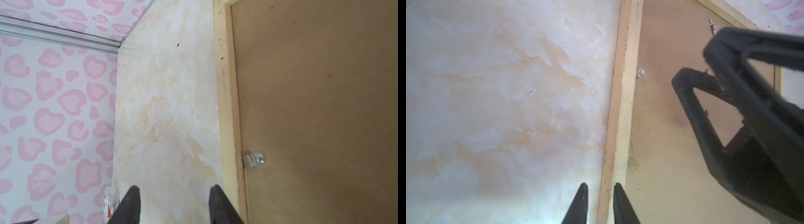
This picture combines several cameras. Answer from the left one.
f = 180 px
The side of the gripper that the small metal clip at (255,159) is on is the right.
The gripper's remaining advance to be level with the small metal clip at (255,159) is 0.030 meters.
